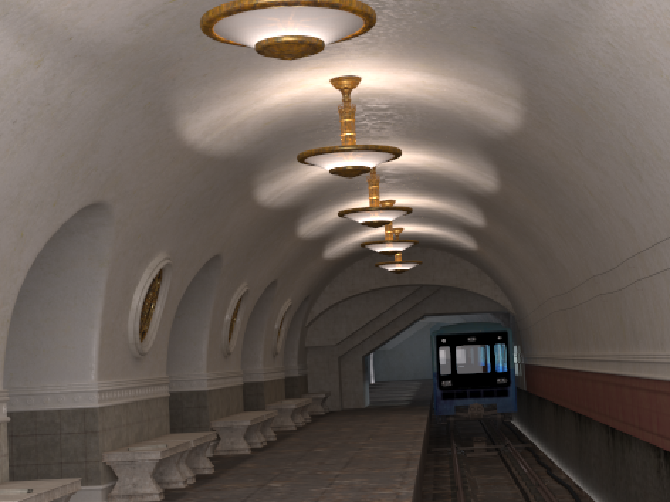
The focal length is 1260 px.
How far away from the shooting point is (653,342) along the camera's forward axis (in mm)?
12287

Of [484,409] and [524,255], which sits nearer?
[524,255]

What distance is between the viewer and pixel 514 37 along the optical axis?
9.37 meters

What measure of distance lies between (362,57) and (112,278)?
11.7ft

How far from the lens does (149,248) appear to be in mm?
13736

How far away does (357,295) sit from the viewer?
1253 inches

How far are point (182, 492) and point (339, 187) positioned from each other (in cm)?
697

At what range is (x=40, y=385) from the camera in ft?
41.9

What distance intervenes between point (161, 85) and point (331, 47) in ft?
5.15

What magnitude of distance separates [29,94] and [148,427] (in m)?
7.07

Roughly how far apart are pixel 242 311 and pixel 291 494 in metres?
8.43

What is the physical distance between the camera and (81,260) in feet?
40.9

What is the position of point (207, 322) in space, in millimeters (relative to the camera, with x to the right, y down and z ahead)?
(-1879, 1064, 18673)

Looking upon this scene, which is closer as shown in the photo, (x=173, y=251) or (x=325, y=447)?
(x=173, y=251)

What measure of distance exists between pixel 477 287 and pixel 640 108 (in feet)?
73.2

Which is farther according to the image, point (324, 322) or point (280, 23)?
point (324, 322)

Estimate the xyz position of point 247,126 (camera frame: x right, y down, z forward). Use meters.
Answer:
(-0.89, -1.27, 12.98)

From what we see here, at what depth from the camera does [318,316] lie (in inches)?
1254

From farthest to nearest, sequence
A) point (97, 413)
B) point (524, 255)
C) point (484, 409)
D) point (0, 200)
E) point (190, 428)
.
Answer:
1. point (484, 409)
2. point (524, 255)
3. point (190, 428)
4. point (97, 413)
5. point (0, 200)

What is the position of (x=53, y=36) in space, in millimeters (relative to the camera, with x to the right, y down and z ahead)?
(-1785, -1362, 8044)

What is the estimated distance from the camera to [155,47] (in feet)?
30.7

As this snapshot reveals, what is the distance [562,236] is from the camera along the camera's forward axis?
1600cm

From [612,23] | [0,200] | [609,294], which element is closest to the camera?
[612,23]
